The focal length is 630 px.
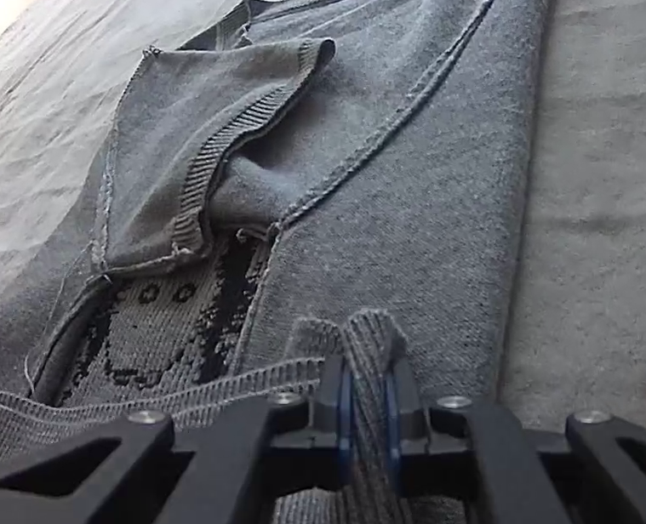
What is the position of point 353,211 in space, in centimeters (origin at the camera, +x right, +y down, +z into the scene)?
(1.1, -1.8, 22.7)

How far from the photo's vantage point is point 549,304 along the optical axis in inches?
6.87

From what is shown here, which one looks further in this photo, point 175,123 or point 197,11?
point 197,11

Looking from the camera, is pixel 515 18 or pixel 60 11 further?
pixel 60 11

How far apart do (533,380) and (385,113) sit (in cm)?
13.9

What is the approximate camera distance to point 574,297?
0.171m

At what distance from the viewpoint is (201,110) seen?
0.352 meters

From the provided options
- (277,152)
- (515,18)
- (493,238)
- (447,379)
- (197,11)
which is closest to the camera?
(447,379)

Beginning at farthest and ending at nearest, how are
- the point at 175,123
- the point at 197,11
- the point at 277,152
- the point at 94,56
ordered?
the point at 94,56 > the point at 197,11 > the point at 175,123 > the point at 277,152

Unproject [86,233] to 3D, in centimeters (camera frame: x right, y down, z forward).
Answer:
(-13.0, -1.4, 33.1)

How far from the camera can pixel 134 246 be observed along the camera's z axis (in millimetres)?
289

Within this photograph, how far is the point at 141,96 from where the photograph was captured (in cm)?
40.9

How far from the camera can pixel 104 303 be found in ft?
0.951

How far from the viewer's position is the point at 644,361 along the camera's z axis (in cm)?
14.7

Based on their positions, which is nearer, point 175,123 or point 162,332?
point 162,332

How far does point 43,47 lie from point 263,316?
0.808 metres

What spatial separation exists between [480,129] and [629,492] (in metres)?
0.171

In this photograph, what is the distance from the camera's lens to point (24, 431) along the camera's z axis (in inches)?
8.31

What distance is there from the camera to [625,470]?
6.9cm

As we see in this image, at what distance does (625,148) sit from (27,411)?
0.768 feet

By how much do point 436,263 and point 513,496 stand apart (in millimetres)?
125

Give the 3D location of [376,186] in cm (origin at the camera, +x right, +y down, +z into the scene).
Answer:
(1.9, -2.7, 22.9)

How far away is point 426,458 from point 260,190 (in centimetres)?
18.2
